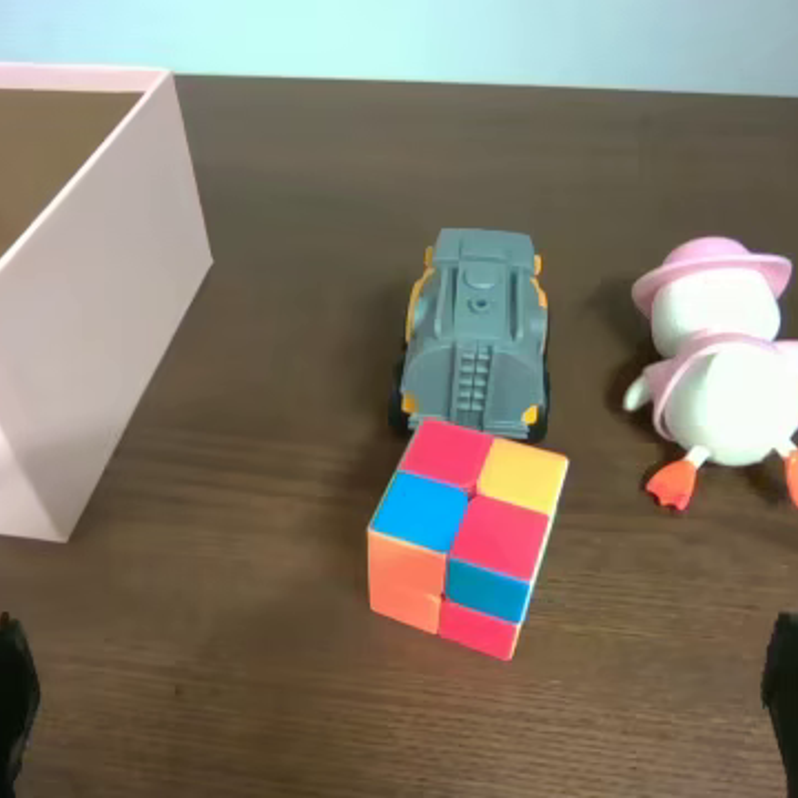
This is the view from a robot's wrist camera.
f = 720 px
Could you work out the 3D offset from the gripper's fingertips to the pink hat? Three numbers please, in m, along the camera axes: x forward, y left, z up. (0.214, -0.142, 0.096)
Assuming camera axes x forward, y left, z up, what's the position vector of the white duck toy with respect to the gripper fingertips, in m? (0.173, -0.129, 0.038)
